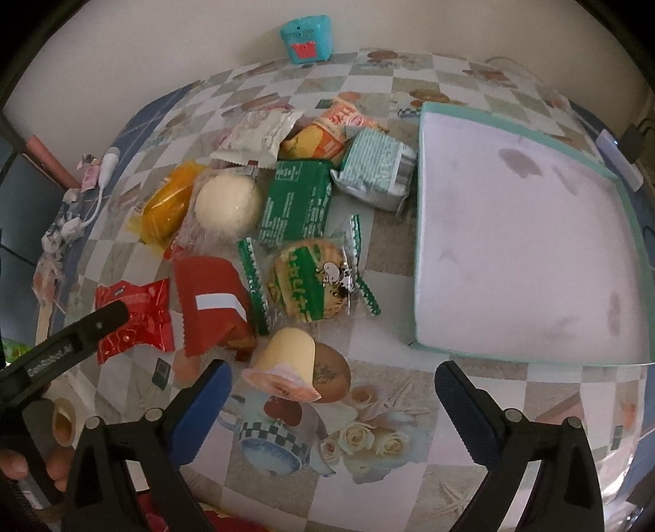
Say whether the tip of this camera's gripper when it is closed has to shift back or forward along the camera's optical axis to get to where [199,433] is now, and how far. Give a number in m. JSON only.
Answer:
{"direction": "back", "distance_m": 0.061}

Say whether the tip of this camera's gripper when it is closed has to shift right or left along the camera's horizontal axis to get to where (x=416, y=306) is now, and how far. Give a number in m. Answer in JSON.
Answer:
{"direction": "right", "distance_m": 0.044}

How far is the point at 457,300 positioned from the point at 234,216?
0.170m

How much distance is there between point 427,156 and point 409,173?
2.16 inches

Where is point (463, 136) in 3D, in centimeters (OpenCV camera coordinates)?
(13.6, -15.8, 19.9)

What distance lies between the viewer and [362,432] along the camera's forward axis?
0.461 ft

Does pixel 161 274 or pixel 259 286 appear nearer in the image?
pixel 259 286

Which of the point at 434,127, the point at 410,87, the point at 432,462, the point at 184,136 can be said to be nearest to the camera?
the point at 432,462

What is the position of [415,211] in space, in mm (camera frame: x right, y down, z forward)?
(66, -60, 184)

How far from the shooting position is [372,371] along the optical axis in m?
0.153

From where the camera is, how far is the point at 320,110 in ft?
0.807

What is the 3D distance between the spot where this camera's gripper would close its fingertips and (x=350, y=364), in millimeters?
32

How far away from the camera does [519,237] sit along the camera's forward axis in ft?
0.526

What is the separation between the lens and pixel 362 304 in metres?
0.168

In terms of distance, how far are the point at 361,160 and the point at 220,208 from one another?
10.9 cm

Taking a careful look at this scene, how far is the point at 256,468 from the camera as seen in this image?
0.453 ft

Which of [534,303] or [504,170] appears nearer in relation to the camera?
[534,303]

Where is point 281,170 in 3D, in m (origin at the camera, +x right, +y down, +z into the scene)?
(-0.037, -0.088, 0.170)

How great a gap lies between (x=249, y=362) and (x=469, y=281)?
0.165 m

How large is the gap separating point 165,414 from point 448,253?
0.609 feet

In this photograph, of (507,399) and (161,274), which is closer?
(507,399)

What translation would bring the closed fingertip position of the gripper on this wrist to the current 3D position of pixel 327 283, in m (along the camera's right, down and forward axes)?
(-0.004, -0.039, 0.018)

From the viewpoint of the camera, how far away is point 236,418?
15.3cm

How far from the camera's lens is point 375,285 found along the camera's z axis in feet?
0.561

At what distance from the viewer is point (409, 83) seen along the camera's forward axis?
0.249m

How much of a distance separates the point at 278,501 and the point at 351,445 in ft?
0.235

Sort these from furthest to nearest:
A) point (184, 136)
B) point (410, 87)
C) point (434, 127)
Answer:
1. point (184, 136)
2. point (410, 87)
3. point (434, 127)
